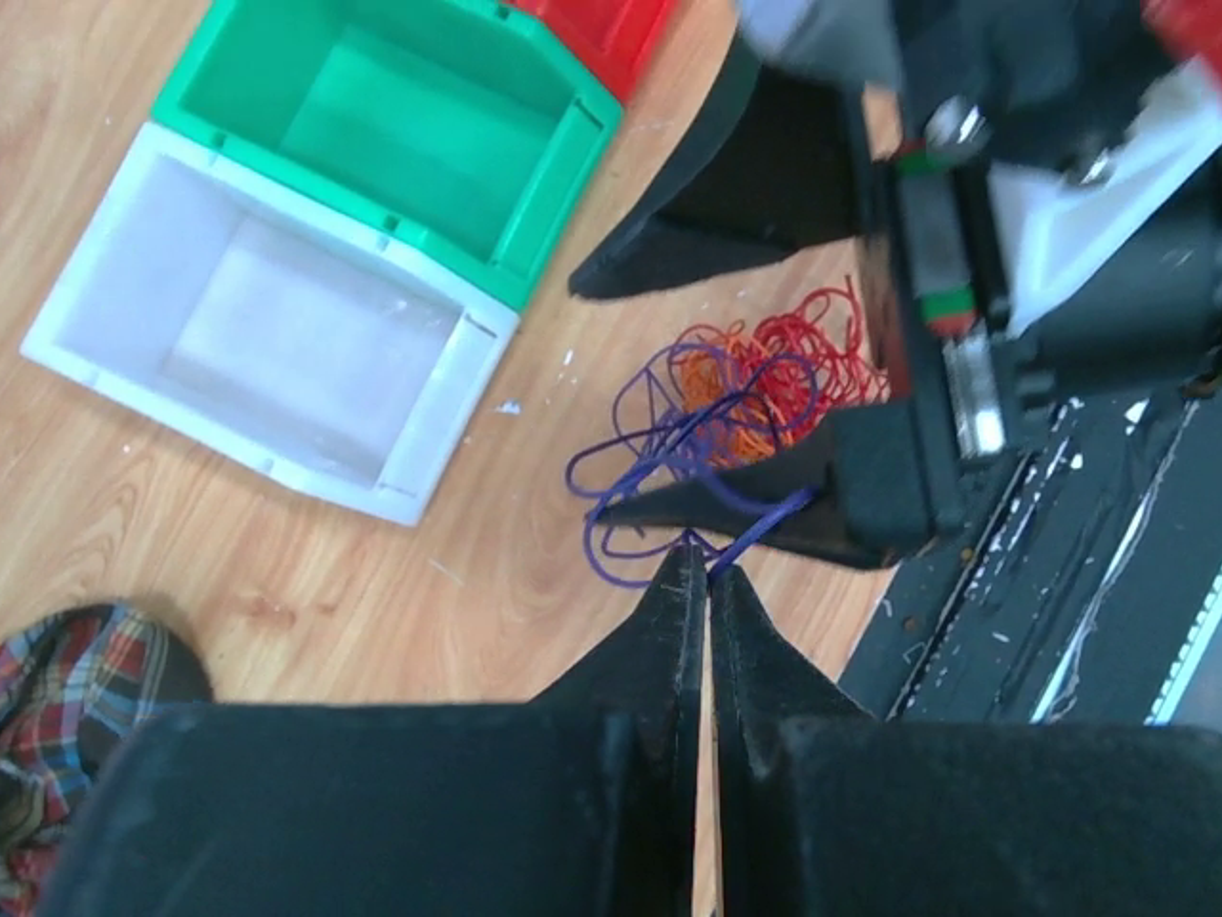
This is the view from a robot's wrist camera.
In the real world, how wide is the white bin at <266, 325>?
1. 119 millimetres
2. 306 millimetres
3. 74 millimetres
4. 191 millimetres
1. 119 millimetres
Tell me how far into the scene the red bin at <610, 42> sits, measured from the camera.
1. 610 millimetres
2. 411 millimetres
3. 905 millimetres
2. 411 millimetres
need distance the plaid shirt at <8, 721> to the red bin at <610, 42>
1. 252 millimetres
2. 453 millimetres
2. 453 millimetres
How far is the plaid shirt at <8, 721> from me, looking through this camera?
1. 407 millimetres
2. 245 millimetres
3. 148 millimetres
1. 407 millimetres
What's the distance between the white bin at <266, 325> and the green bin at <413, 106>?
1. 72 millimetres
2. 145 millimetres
2. 145 millimetres
